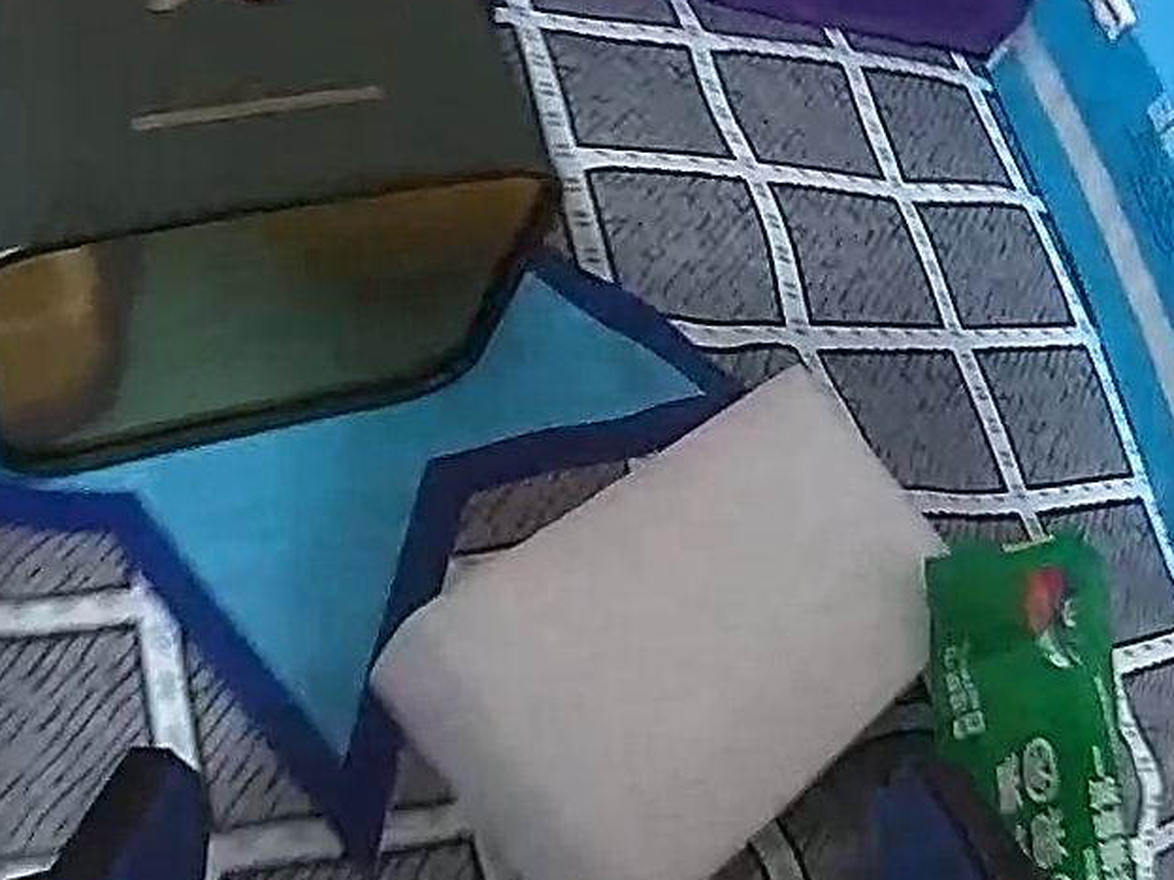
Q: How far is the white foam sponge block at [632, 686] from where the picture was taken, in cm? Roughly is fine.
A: About 15 cm
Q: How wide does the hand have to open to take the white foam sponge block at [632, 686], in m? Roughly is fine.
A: About 0.05 m
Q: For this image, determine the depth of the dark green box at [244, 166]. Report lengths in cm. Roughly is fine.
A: About 13 cm
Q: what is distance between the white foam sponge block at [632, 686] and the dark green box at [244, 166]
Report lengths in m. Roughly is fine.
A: About 0.08 m
